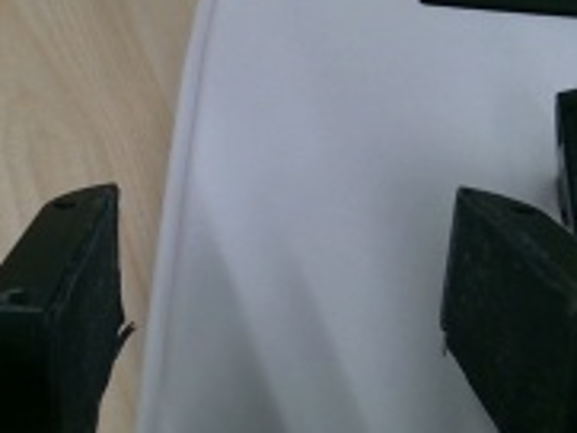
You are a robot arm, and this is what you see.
Q: Tell me the distance between the camera and the surface at (39, 332). Use millimetres.
A: About 69 mm.
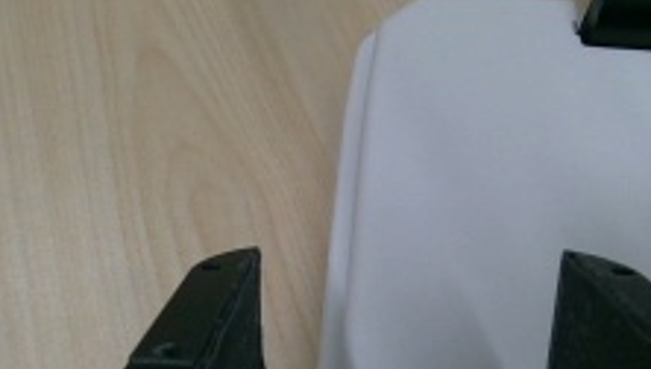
Q: Tell me the distance between the camera and the surface at (573, 30). Use millimetres.
A: About 161 mm.
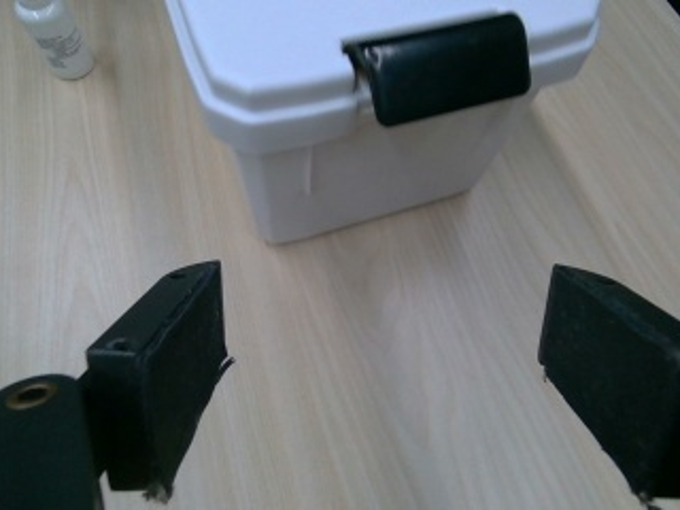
Q: Tell me the distance between the camera and the surface at (579, 154). Use millimetres.
A: About 348 mm.
